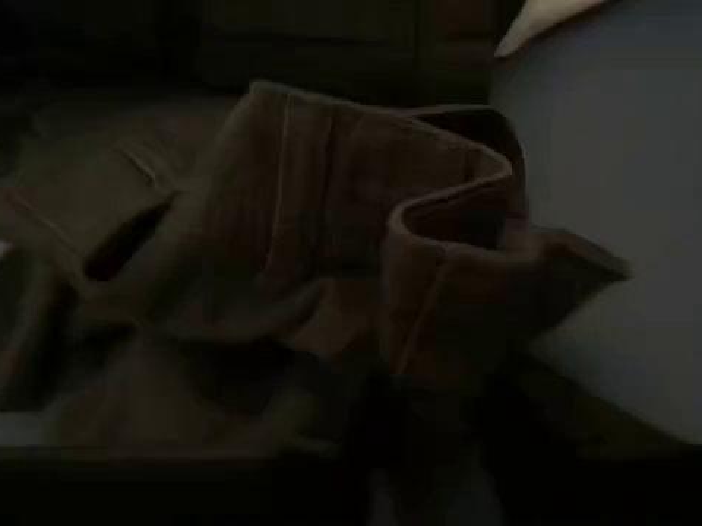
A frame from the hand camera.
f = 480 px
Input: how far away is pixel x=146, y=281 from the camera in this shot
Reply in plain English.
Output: About 5.4 inches.
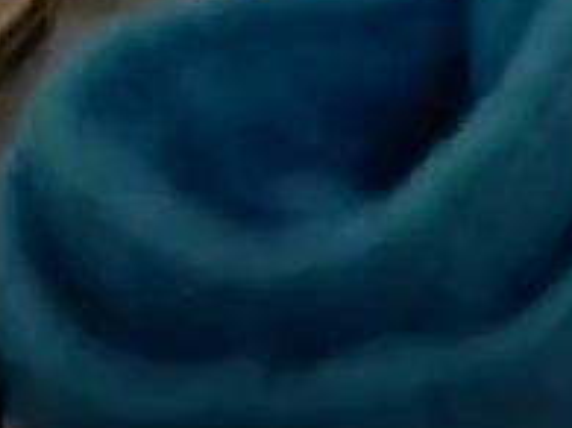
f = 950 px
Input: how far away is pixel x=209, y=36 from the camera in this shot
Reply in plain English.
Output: About 4.1 inches.
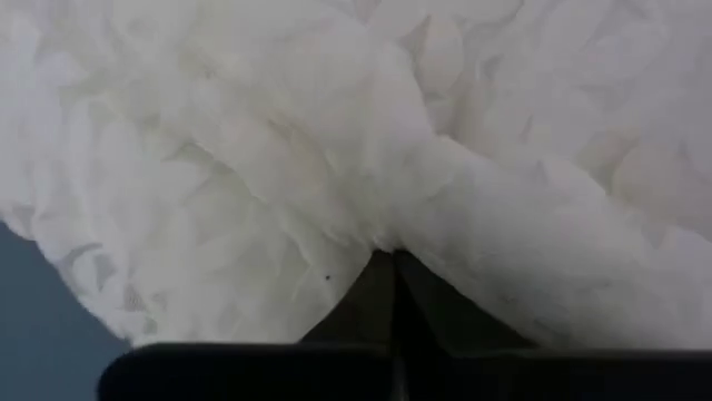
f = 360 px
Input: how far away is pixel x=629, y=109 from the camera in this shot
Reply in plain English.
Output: About 3.5 inches.
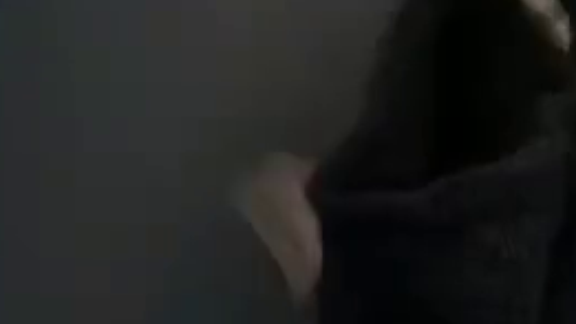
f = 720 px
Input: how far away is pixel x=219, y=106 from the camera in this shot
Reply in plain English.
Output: About 11.8 inches.
